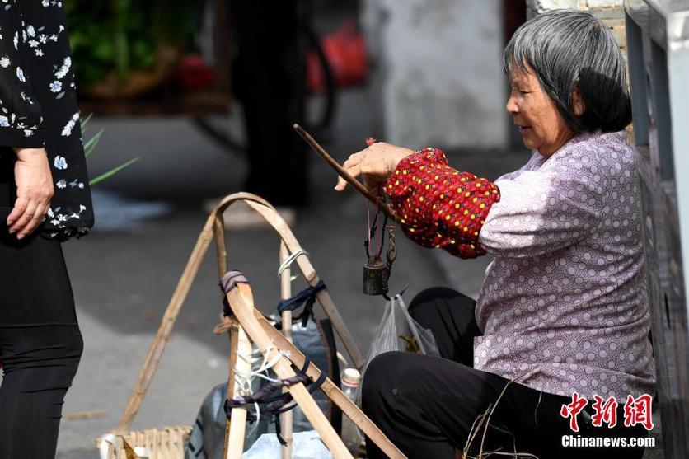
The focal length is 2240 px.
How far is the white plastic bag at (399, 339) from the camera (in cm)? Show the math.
Opposite edges: (356, 399), (437, 348)
Actual span ≈ 23.1 cm
Span in pixels = √((437 - 356)² + (399 - 348)²) = 96 px
Distance = focal length · actual span / span in pixels = 2240 · 23.1 / 96 = 539.0 cm
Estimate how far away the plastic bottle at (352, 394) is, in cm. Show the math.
Opposite edges: (348, 367), (354, 455)
Actual span ≈ 22.3 cm
Span in pixels = √((354 - 348)² + (455 - 367)²) = 88 px
Distance = focal length · actual span / span in pixels = 2240 · 22.3 / 88 = 567.6 cm
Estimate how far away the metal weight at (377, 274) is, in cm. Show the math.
Opposite edges: (376, 257), (376, 295)
Actual span ≈ 8.7 cm
Span in pixels = 295 - 257 = 38 px
Distance = focal length · actual span / span in pixels = 2240 · 8.7 / 38 = 512.8 cm
